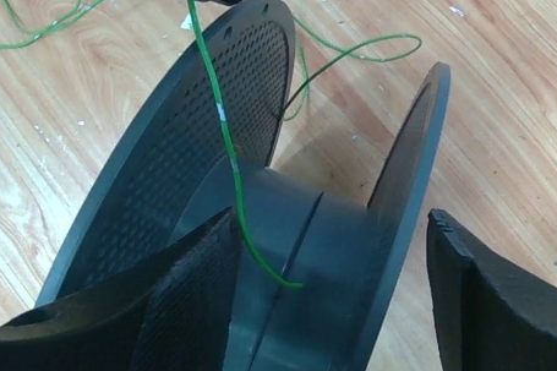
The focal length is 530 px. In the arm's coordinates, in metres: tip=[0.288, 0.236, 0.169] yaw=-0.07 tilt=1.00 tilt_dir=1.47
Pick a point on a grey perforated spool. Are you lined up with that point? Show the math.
Grey perforated spool: pixel (329, 241)
Where the gripper would land if it went straight down: (335, 222)
Gap right in the picture ≈ -0.002 m
Gap up in the picture ≈ -0.006 m
Picture right, in the arm's axes = (cos(yaw), sin(yaw)) = (cos(-0.07), sin(-0.07)) = (0.998, -0.070)
Picture up, in the arm's axes = (-sin(yaw), cos(yaw)) = (0.070, 0.998)
Move = gap right × picture right + gap up × picture up = -0.002 × (0.998, -0.070) + (-0.006) × (0.070, 0.998) = (-0.002, -0.006) m
Target = tip + move = (0.288, 0.236) + (-0.002, -0.006) = (0.286, 0.230) m
Length of the move = √((-0.002)² + (-0.006)²) = 0.006 m
Lined up (within 0.02 m)? 0.006 < 0.02, so yes
